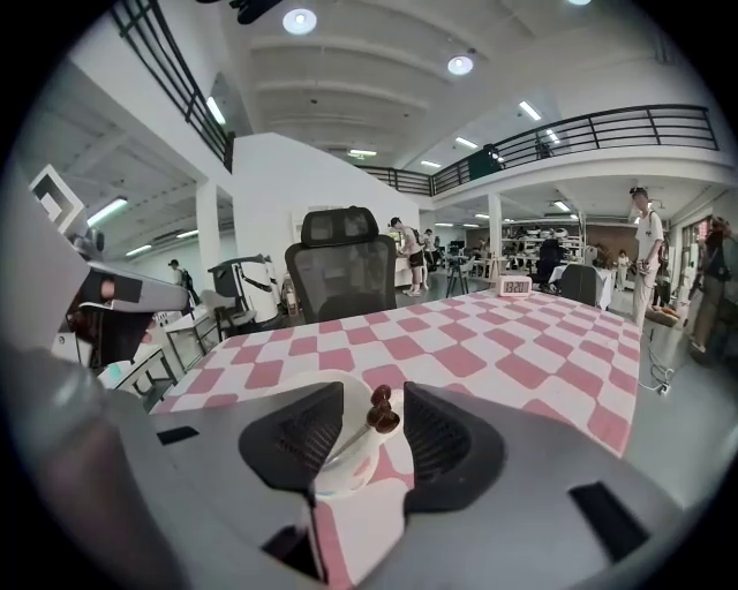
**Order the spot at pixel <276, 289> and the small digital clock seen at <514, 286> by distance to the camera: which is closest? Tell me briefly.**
Going with the small digital clock seen at <514, 286>.

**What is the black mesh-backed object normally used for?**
It is a chair, used for sitting on.

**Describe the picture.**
A gripper reaches over a table with a pink and white checked cloth, towards a white container and a small dark brown object, in a large workshop-like room with people in the background.

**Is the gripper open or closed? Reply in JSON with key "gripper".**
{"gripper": "open"}

